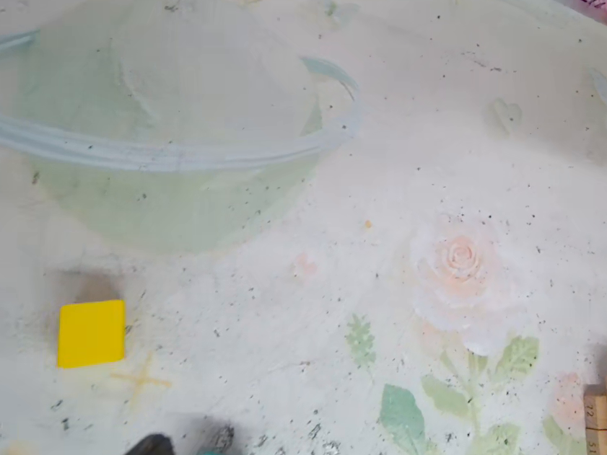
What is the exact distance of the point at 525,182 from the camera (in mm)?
438

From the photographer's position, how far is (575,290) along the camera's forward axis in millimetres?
422

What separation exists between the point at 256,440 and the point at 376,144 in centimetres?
22.2

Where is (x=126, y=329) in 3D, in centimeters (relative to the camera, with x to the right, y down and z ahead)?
(-10.1, 5.6, 33.3)

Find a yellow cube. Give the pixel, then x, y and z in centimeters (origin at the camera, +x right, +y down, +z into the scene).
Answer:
(90, 332), at (-10.8, 5.1, 30.1)

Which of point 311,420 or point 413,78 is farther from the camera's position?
point 413,78

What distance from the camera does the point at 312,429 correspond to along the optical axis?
0.343 meters

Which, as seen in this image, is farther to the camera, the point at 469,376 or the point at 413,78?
the point at 413,78

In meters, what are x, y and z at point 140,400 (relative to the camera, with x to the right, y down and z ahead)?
(-0.090, 0.094, 0.326)

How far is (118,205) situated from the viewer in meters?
0.349

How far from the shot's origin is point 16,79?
0.354 metres

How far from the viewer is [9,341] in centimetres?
32.0

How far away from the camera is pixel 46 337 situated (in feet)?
1.064

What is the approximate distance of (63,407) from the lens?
31.8 centimetres

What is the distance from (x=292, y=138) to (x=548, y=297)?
0.262 metres

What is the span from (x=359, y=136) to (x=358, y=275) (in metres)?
0.109

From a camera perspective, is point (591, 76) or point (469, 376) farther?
point (591, 76)

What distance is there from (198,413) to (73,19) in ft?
0.858
